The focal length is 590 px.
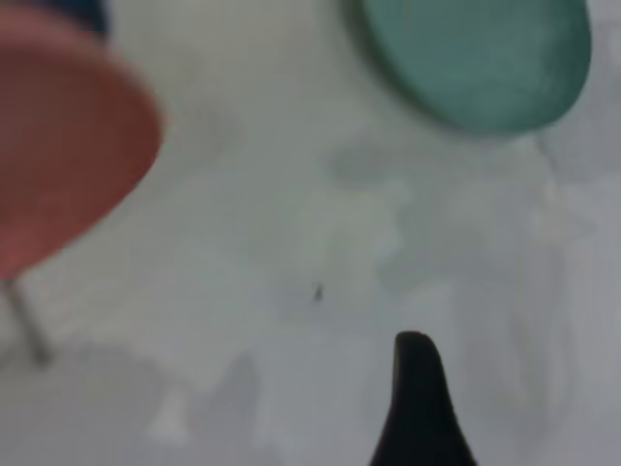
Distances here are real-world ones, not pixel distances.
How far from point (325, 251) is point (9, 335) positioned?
16.8 centimetres

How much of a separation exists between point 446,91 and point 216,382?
0.245 meters

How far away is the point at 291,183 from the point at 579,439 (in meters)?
0.260

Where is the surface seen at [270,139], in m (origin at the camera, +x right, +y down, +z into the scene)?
(-0.027, -0.059, 0.348)

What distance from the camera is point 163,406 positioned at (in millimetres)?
294

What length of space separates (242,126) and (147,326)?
124 millimetres

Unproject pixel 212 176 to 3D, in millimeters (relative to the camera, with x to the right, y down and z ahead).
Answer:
(-58, -35, 329)

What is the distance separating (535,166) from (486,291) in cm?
10.8

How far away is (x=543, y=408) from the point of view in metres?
0.395

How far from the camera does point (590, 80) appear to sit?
18.89 inches

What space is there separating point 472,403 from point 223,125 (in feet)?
0.741

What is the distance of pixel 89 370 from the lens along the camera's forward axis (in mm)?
284

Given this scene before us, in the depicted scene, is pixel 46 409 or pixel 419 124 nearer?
pixel 46 409

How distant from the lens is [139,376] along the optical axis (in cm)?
29.2

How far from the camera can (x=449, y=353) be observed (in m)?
0.372

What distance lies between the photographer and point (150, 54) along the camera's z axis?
32.7 centimetres

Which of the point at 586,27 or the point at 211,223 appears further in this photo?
the point at 586,27

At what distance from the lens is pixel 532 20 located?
0.452 meters

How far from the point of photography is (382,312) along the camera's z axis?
1.173 feet

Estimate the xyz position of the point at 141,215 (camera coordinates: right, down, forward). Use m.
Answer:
(-0.091, -0.013, 0.309)

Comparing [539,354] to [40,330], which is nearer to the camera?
[40,330]
